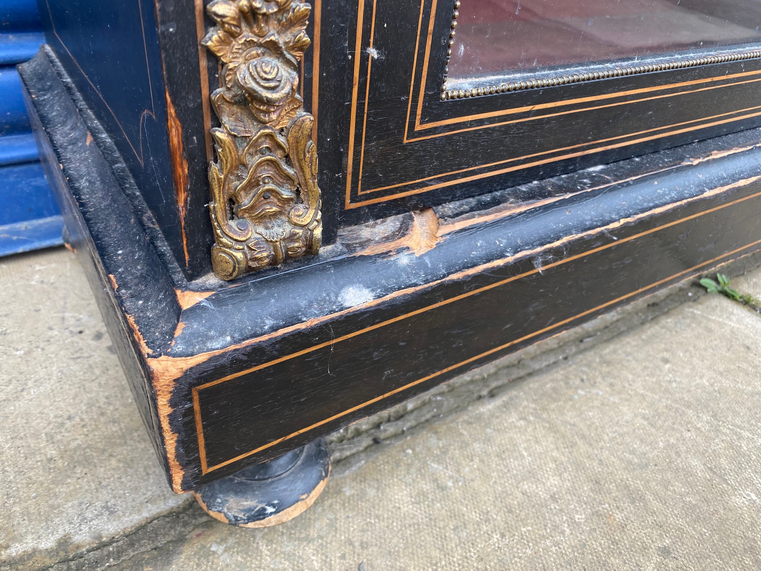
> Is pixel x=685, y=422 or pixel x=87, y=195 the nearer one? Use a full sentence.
For pixel x=685, y=422 versus pixel x=87, y=195, closer to the camera is pixel x=87, y=195.
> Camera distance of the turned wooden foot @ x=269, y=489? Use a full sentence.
The turned wooden foot @ x=269, y=489 has a depth from the camera of 466 mm.
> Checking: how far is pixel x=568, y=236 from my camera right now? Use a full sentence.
The range from the camera to pixel x=568, y=236 is 471 mm.
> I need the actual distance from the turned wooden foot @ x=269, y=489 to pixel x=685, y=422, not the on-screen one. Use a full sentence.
The real-world distance between the turned wooden foot @ x=269, y=489 and pixel x=685, y=422 is approximately 308 mm.
